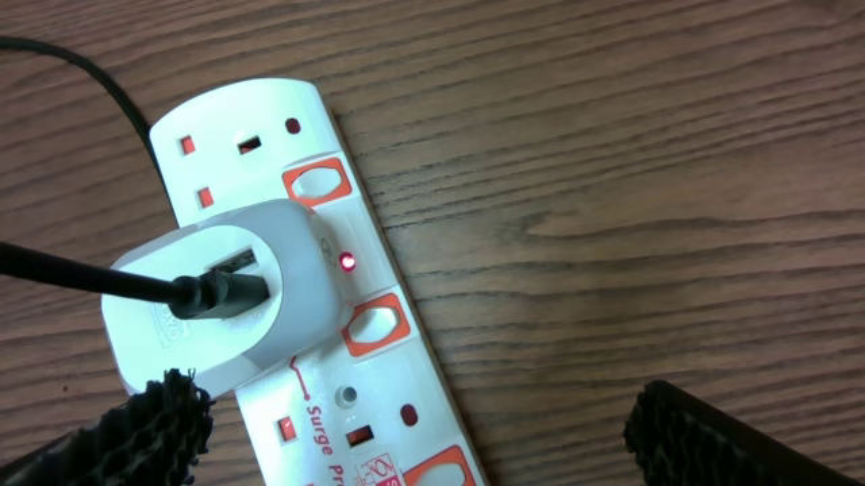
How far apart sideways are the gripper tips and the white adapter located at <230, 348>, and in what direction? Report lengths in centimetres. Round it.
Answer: Left 5 centimetres
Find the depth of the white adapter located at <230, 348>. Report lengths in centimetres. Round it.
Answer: Around 11 centimetres
